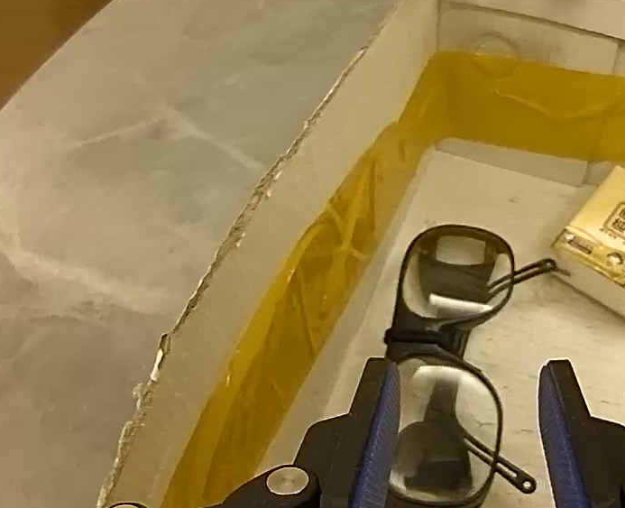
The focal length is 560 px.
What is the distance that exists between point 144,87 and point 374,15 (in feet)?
0.634

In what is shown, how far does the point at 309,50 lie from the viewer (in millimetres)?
406

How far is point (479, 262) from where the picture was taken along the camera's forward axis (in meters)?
0.262

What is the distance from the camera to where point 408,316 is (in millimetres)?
232

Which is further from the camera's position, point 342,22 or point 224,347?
point 342,22

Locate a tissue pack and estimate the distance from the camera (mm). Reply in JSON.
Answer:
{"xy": [620, 242], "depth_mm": 234}

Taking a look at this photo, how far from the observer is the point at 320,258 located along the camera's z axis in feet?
0.643

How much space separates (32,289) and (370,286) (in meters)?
0.205

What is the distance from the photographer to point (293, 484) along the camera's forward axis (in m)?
0.081

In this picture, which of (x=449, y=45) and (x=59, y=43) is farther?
(x=59, y=43)

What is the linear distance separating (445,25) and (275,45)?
0.642 ft

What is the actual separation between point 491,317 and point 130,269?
19.7 centimetres

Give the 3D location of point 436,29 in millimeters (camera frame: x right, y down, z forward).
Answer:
(56, -110, 251)

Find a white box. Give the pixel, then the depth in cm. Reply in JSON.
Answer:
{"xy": [255, 210], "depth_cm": 14.9}

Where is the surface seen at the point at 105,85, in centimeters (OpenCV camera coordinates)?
(-17.6, -13.2, 42.2)

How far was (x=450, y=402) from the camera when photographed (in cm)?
22.5

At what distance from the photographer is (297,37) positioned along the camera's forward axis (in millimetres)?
419

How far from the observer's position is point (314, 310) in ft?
0.671

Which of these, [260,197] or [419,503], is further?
[419,503]
